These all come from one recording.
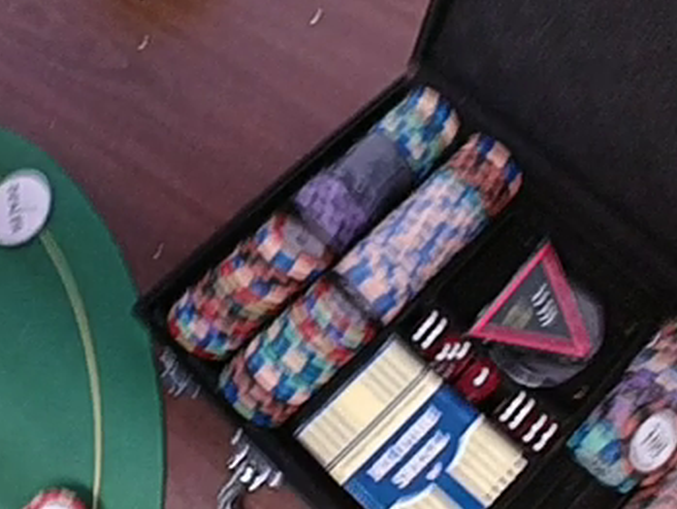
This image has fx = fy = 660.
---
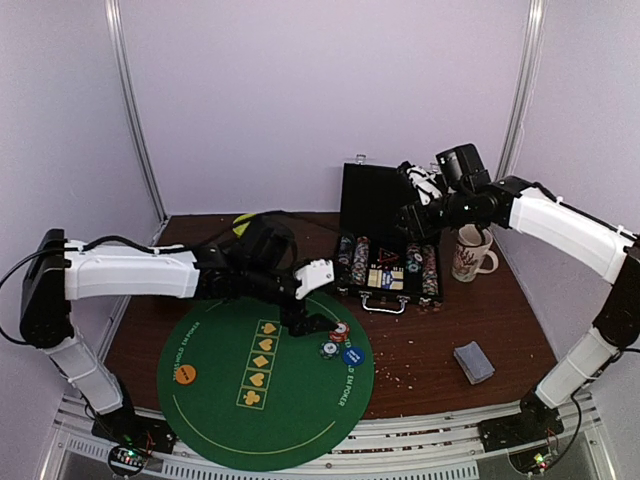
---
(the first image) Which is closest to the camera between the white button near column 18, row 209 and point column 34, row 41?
the white button near column 18, row 209
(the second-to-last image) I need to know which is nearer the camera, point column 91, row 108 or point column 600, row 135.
point column 600, row 135
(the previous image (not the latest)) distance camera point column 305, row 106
~40.5 centimeters
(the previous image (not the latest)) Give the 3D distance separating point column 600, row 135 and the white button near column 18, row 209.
~34.4 centimeters
